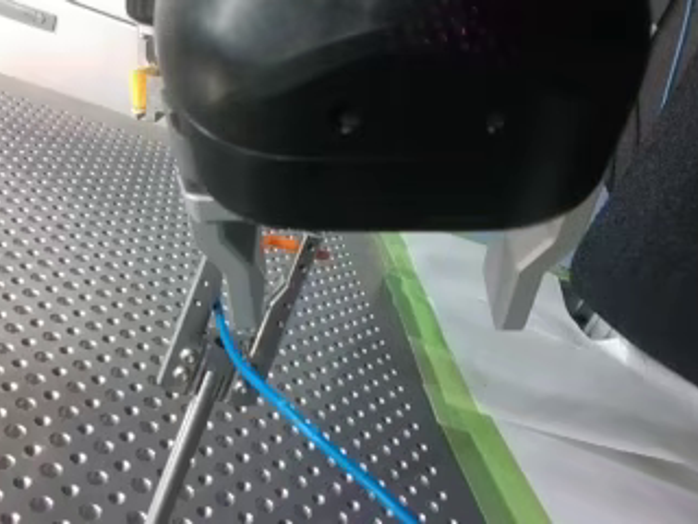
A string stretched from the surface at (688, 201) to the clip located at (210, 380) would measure 29 inches.
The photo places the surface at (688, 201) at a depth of 31 inches.
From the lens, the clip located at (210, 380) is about 8 inches away.
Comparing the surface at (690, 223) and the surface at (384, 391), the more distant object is the surface at (690, 223).
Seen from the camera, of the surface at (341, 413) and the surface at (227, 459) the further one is the surface at (341, 413).
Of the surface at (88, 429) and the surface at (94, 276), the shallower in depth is the surface at (88, 429).
